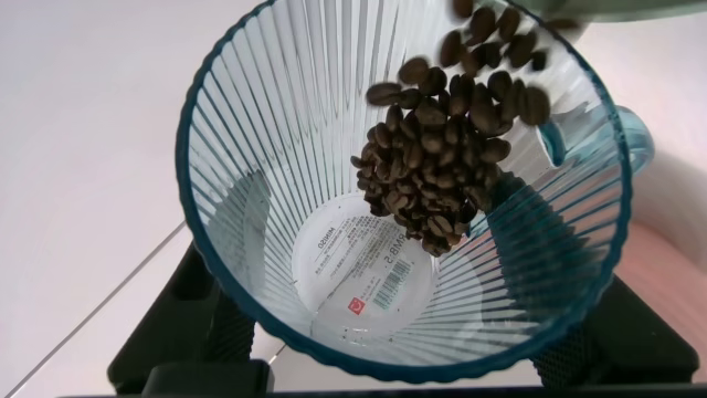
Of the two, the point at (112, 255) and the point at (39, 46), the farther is the point at (112, 255).
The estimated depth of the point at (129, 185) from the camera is 28 cm.
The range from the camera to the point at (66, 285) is 29 cm.
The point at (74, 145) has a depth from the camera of 26 cm.
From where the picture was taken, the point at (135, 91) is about 26 cm away.
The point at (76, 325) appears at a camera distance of 30 cm.
